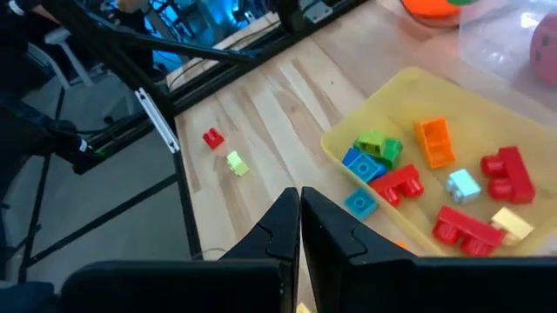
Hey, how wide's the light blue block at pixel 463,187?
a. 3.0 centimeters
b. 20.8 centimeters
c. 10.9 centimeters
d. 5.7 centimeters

a

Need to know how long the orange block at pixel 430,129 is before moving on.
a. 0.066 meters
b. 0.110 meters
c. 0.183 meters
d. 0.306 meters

a

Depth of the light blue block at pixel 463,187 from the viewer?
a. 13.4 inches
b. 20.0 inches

a

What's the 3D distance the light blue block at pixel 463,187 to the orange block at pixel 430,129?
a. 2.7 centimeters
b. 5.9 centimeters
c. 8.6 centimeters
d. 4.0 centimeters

c

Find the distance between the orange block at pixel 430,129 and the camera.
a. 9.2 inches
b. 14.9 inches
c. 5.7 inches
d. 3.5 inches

b

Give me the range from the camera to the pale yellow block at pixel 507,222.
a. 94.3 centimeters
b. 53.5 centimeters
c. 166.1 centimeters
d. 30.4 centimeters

d

